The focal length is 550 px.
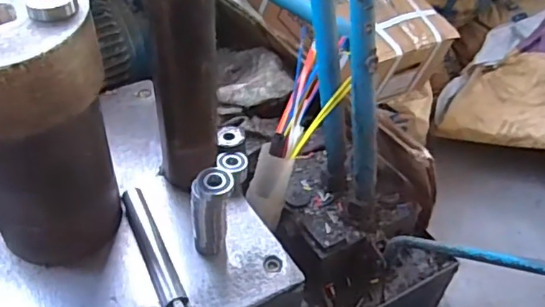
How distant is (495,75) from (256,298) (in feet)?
3.31

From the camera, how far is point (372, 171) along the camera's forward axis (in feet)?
2.20

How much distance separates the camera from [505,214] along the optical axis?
1.27 metres

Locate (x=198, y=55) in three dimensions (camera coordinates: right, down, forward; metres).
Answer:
(-0.071, -0.092, 0.519)

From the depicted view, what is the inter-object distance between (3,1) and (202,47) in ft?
0.57

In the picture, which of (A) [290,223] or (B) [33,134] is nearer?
(B) [33,134]

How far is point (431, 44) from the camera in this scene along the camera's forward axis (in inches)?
42.39

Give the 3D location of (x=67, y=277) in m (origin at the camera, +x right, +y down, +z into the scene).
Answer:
(-0.209, 0.126, 0.539)

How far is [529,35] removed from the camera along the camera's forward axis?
1.38 m

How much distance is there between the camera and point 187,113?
0.57m

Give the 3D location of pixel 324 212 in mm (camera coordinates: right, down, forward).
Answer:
(65, 77, 726)

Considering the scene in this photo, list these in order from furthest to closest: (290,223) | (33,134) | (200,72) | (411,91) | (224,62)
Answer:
(411,91) → (224,62) → (290,223) → (200,72) → (33,134)

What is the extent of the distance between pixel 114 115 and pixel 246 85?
0.679ft

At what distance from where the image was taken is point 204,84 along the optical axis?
544 mm

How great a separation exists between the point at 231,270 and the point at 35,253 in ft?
0.66

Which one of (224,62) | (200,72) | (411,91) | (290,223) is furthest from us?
(411,91)

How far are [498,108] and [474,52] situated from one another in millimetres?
234

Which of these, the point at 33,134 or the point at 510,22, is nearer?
the point at 33,134

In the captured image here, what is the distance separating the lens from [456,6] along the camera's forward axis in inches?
52.34

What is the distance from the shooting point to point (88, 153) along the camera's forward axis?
19.26 inches

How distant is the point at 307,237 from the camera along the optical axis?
0.71 meters

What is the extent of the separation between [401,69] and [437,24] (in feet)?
0.39
